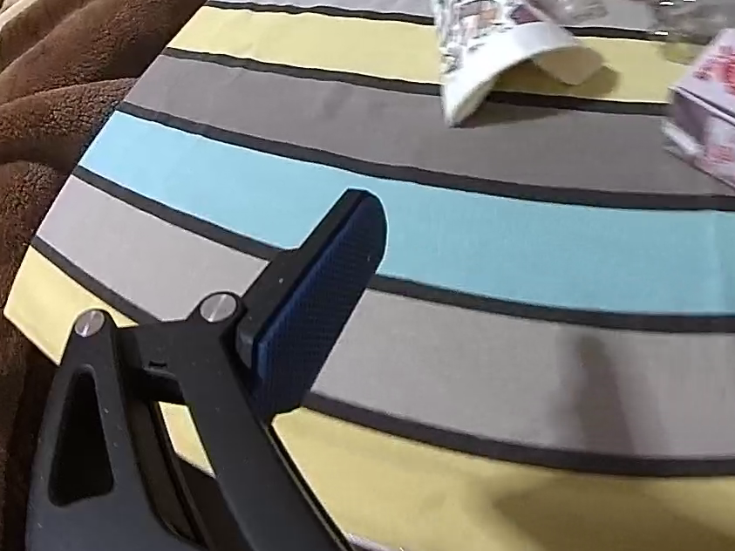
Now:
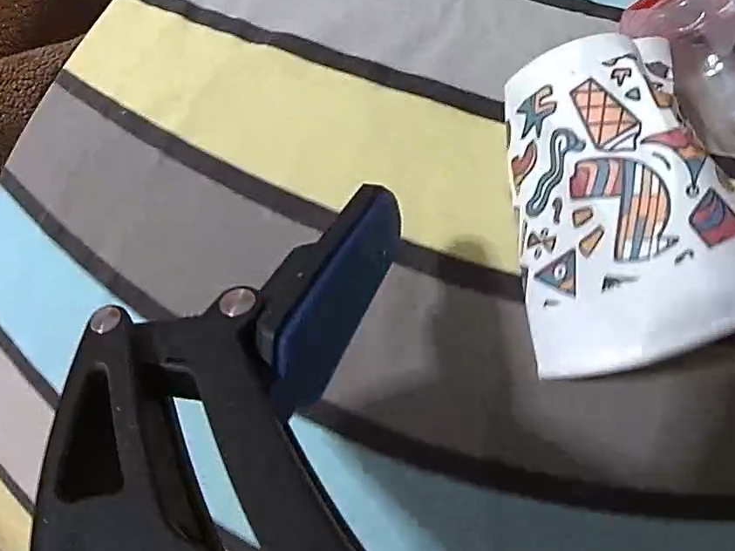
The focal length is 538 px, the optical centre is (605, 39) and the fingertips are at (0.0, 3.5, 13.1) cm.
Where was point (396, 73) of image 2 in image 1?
[378, 14]
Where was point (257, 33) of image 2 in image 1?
[299, 9]
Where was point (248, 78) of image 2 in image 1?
[296, 26]
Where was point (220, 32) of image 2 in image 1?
[274, 13]
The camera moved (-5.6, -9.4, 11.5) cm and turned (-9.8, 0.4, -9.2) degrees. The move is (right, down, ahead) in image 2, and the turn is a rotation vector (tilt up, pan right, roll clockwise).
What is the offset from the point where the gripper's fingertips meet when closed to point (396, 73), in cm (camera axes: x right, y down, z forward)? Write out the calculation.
In image 1: (378, 14)
Lens distortion: significant, but it mostly cancels in the depth
Without the rotation = (378, 14) rotated by (9.8, -0.4, 9.2) degrees = (382, -118)
Disparity in y = -118 − 73 = -191 px
Pixels from centre = -118 − 39 = -157 px
Depth = (focal length × move down − pixels from centre × move ahead) ÷ disparity = (538 × (-9.4) − (-157) × 11.5) ÷ (-191) = (-5057.2 − (-1805.5)) ÷ (-191) = -3251.7 ÷ (-191) = 17.0 cm
Right of the camera ≈ -7.0 cm
Down from the camera ≈ 1.1 cm
Offset = (right, down, depth) − fingertips = (-7.0, 1.1, 17.0) − (0.0, 3.5, 13.1) = (-7.0, -2.4, 3.9) cm
Between the fingers? no
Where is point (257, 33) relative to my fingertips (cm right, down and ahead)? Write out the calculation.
In image 1: (299, 9)
Lens distortion: too large to triangulate
Depth by eye ≈ 16.0 cm
Right of the camera ≈ -12.2 cm
Down from the camera ≈ -0.2 cm
Offset = (right, down, depth) − fingertips = (-12.2, -0.2, 16.0) − (0.0, 3.5, 13.1) = (-12.2, -3.7, 2.9) cm
Between the fingers? no
